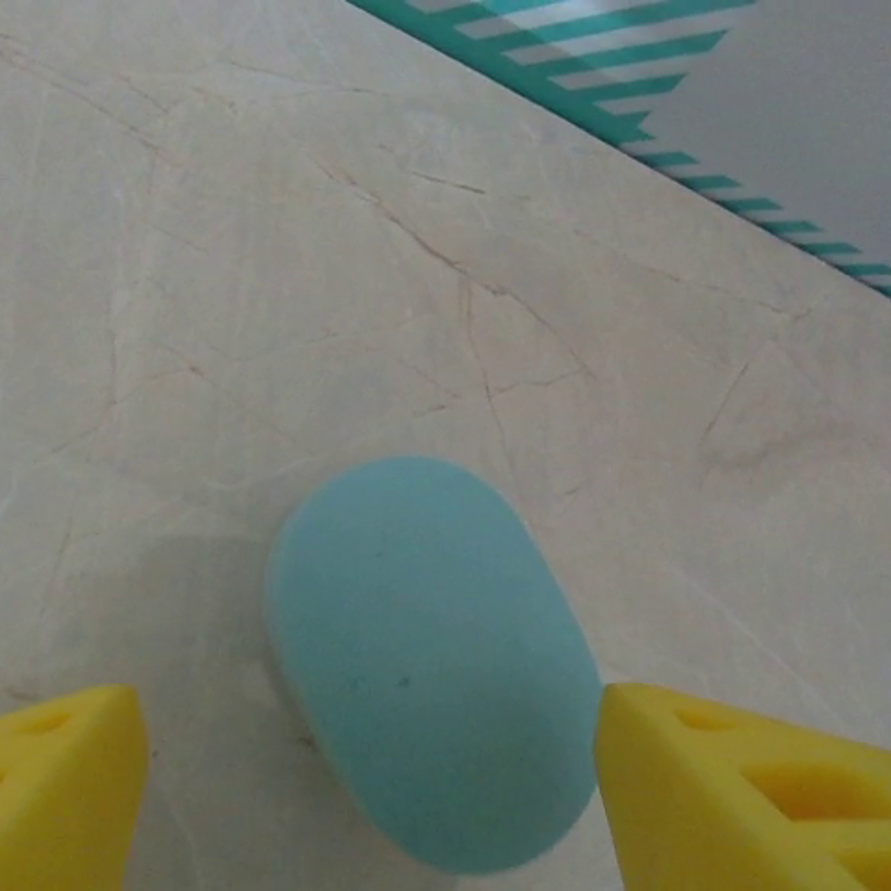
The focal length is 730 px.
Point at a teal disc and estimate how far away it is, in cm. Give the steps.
Pixel: (435, 658)
Edges: (343, 474), (534, 856)
Span in the image = √((534 − 343)² + (856 − 474)²) = 427 px
True span ≈ 5.9 cm
Depth = focal length × true span ÷ span in the image = 730 × 5.9 ÷ 427 = 10.1 cm
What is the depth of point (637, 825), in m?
0.079
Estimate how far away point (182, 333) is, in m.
0.125
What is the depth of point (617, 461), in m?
0.141
